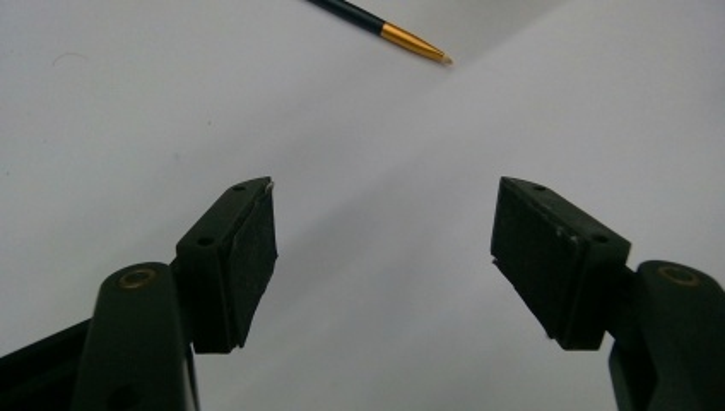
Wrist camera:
In this picture, how far from the camera is the point at (695,300)?
[A] 0.062 metres [B] 0.104 metres [C] 0.298 metres [D] 0.176 metres
[A]
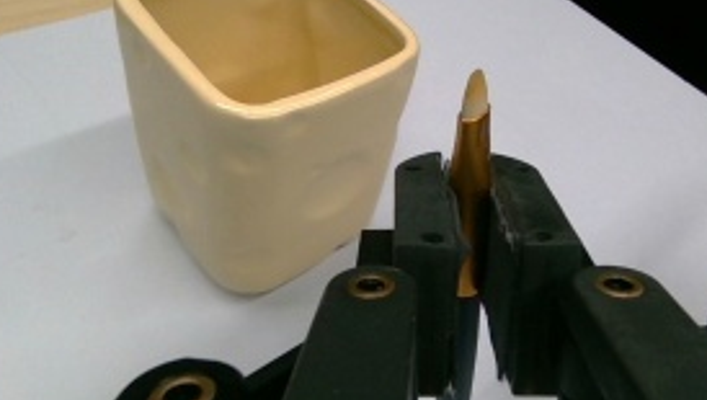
In this picture, how far from the camera is the point at (447,148)?
[A] 0.636 metres [B] 1.227 metres [C] 0.330 metres [D] 0.171 metres
[C]
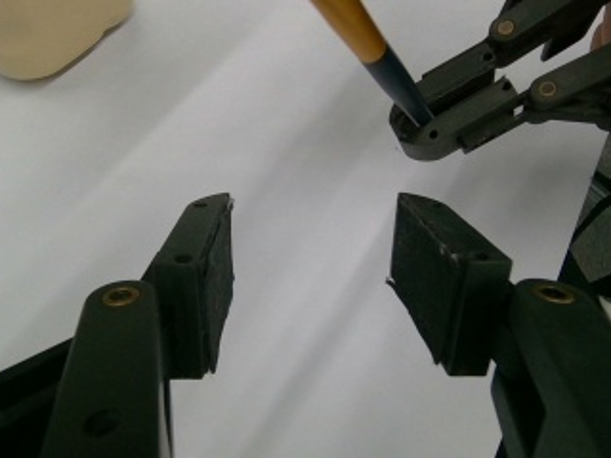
In this picture, how far from the camera is the point at (340,384)?
[A] 0.194 metres [B] 0.346 metres
[A]
